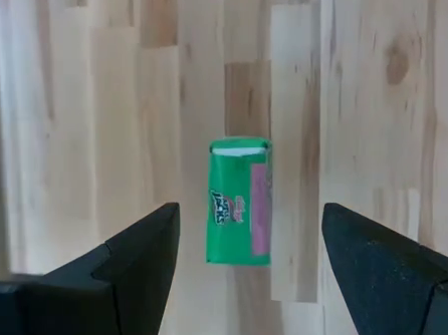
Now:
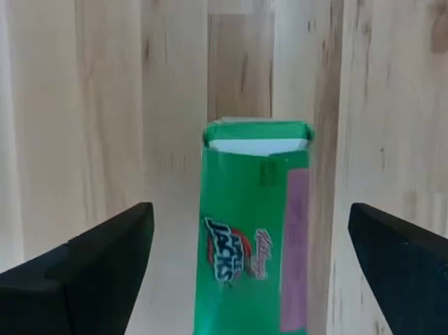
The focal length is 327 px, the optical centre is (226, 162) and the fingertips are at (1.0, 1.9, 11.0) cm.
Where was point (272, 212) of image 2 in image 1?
[243, 185]
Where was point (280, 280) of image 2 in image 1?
[250, 224]
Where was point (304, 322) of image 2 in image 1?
[268, 251]
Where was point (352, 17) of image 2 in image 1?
[327, 61]
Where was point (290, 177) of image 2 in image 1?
[253, 167]
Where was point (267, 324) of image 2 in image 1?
[245, 249]
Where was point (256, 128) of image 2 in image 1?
[238, 142]
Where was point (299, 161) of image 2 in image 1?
[259, 159]
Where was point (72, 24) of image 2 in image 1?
[133, 73]
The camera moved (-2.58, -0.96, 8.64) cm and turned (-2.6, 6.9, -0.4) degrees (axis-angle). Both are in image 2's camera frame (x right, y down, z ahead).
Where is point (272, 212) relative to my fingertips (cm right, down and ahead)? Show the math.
Same point in image 1: (243, 185)
Lens distortion: small
With the camera's turn undone = (243, 185) rotated by (2.6, -6.9, 0.4) degrees = (203, 170)
Parallax in x = 203 - 272 = -69 px
Pixels from centre = 203 - 226 = -23 px
Depth = (focal length * move right - pixels from centre * move ahead) / parallax = (327 * (-2.58) - (-23) * 8.64) / (-69) = (-843.66 - (-198.72)) / (-69) = -644.94 / (-69) = 9.3 cm
Right of the camera = (x - centre x) * depth / focal length = (272 - 226) * 9.3 / 327 = 1.3 cm
Down from the camera = (y - centre y) * depth / focal length = (212 - 162) * 9.3 / 327 = 1.4 cm
Offset = (right, down, depth) - fingertips = (1.3, 1.4, 9.3) - (1.0, 1.9, 11.0) = (0.3, -0.5, -1.7) cm
Would closing now pinch that exact spot? yes
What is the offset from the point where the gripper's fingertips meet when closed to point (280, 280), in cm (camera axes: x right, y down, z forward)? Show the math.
Same point in image 1: (250, 224)
Lens distortion: small
With the camera's turn undone = (250, 224) rotated by (2.6, -6.9, 0.4) degrees = (210, 209)
Parallax in y = 209 - 280 = -71 px
Pixels from centre = 209 - 162 = 47 px
Depth = (focal length * move down - pixels from centre * move ahead) / parallax = (327 * (-0.96) - 47 * 8.64) / (-71) = (-313.92 - 406.08) / (-71) = -720 / (-71) = 10.1 cm
Right of the camera = (x - centre x) * depth / focal length = (280 - 226) * 10.1 / 327 = 1.7 cm
Down from the camera = (y - centre y) * depth / focal length = (280 - 162) * 10.1 / 327 = 3.6 cm
Offset = (right, down, depth) - fingertips = (1.7, 3.6, 10.1) - (1.0, 1.9, 11.0) = (0.7, 1.7, -0.9) cm
Would closing now pinch that exact spot? maybe
